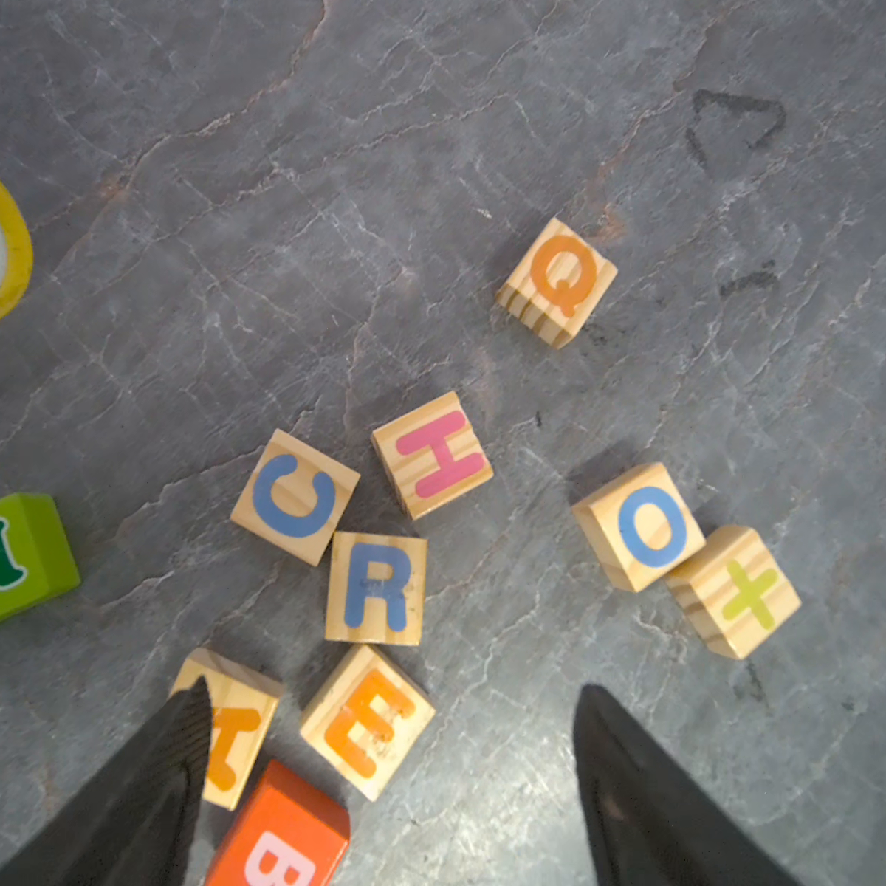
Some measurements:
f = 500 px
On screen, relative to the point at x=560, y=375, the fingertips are lower.
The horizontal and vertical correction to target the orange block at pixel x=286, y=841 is 2.5 centimetres left and 6.9 centimetres down.
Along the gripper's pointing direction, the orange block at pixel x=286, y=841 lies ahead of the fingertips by 1.4 centimetres.
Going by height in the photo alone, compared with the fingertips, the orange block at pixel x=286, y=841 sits lower.
